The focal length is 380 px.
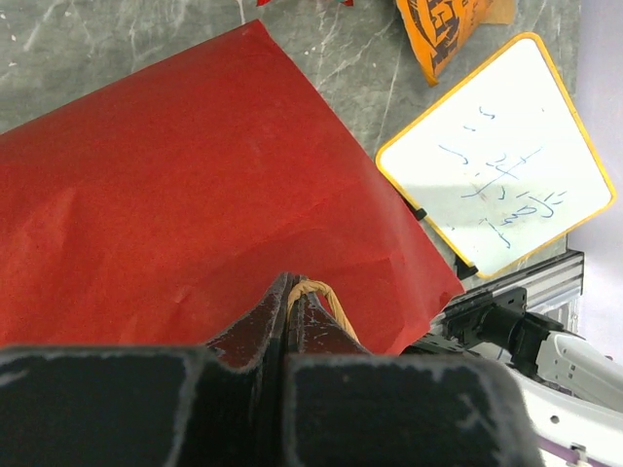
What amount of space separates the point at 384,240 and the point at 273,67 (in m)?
0.166

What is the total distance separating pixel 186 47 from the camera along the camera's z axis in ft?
1.205

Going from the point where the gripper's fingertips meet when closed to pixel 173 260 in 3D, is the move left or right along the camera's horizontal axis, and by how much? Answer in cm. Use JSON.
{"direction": "left", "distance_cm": 7.7}

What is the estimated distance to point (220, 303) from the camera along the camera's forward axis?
202 mm

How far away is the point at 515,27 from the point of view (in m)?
0.568

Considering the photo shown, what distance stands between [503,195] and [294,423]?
21.26 inches

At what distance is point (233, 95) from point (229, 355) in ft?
0.784

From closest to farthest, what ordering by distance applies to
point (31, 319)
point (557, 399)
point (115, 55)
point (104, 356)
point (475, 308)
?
point (104, 356) → point (31, 319) → point (557, 399) → point (115, 55) → point (475, 308)

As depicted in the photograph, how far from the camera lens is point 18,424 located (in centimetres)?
3.0

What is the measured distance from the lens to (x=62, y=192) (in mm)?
217

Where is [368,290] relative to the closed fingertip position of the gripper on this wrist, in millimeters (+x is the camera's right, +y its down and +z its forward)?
(30, 10, 56)

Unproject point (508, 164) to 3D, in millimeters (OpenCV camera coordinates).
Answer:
(248, -89, 473)

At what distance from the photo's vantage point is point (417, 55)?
42.7 cm

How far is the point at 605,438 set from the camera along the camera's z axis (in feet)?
0.804

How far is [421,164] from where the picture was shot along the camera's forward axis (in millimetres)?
464

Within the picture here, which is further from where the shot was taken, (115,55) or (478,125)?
(478,125)

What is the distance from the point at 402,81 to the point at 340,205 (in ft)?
1.081

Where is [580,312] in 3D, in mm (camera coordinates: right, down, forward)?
(572, 162, 799)

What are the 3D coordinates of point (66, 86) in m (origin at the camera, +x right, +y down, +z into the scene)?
(-0.212, -0.131, 0.328)

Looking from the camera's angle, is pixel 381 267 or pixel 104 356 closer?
pixel 104 356

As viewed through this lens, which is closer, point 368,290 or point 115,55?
point 368,290

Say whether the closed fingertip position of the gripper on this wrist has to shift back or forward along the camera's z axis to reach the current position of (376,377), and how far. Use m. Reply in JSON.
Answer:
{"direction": "back", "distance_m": 0.117}

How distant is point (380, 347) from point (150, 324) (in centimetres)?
11.8

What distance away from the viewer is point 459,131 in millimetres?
442

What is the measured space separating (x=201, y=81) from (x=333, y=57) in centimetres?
21.5

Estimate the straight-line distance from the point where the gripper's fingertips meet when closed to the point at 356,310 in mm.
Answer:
59

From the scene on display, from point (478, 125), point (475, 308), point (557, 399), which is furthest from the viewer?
point (475, 308)
